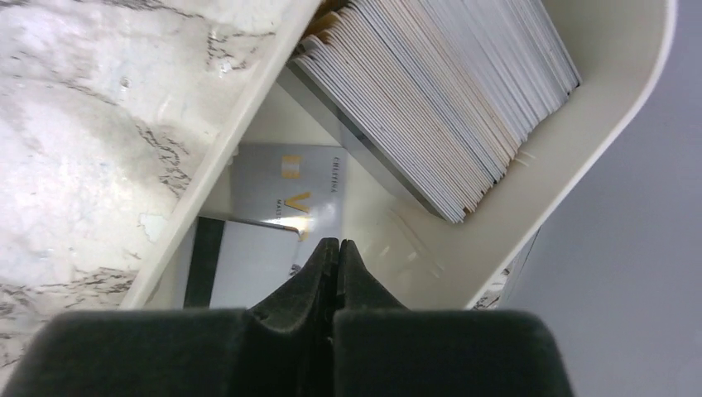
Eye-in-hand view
[request] Looking at this photo, what's the depth of the point at [133, 177]? Don't use digits.
[reply] Sixteen centimetres
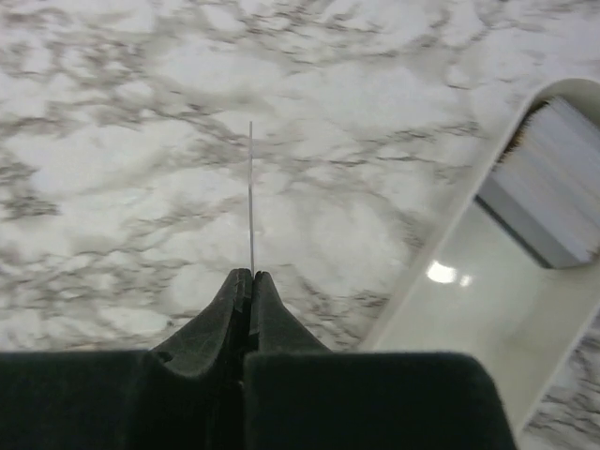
[request] Looking at this photo, what's the depth of the point at [538, 427]? Don't use digits.
[reply] Thirty-three centimetres
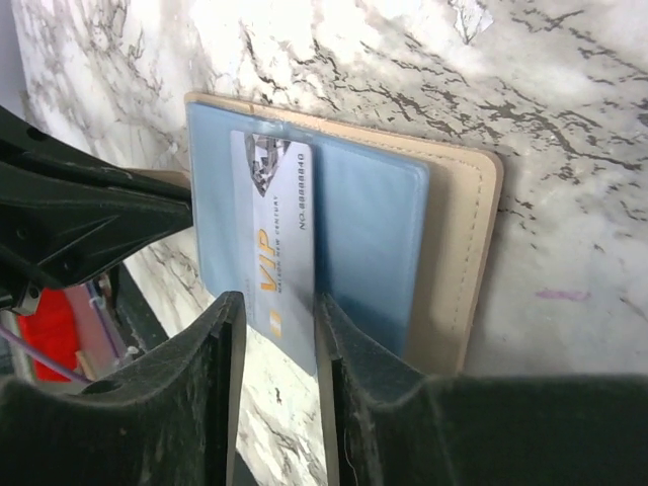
[request] Looking at this photo, what's the depth of the point at [559, 110]? Don't use digits.
[reply] Nine centimetres
